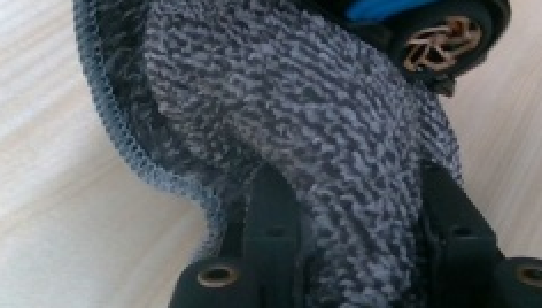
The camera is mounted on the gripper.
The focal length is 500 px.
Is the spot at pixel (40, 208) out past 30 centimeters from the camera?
no
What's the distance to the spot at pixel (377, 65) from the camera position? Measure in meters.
about 0.087 meters
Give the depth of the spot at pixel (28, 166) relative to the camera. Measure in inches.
about 6.4 inches
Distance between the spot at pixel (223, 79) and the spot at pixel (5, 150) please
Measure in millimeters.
about 109 millimeters
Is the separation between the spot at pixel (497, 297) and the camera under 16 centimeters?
yes
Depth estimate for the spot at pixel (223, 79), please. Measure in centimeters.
about 8.8 centimeters
